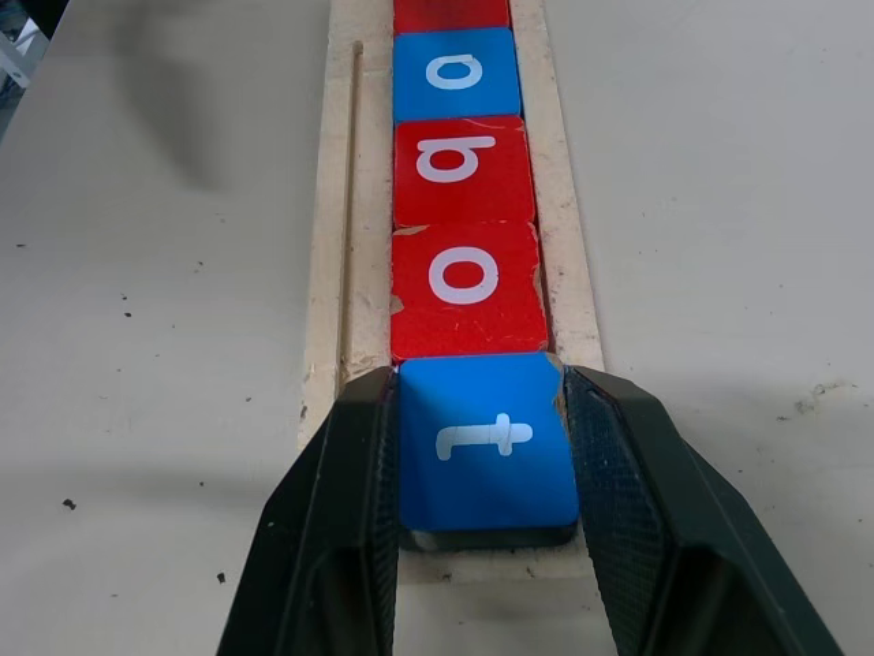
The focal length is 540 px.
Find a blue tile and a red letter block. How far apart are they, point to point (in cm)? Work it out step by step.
Blue tile: at (471, 60), depth ≈ 13.5 cm
Red letter block: at (466, 280), depth ≈ 10.8 cm
Offset across the image ≈ 5.8 cm
Depth offset = 13.5 - 10.8 = 2.7 cm
Distance = √(offset across the image² + depth offset²) = √(5.8² + 2.7²) = 6.4 cm
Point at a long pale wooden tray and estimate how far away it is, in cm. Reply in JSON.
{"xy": [350, 272], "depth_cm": 11.7}
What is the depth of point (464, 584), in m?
0.093
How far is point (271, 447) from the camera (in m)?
0.107
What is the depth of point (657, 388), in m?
0.106
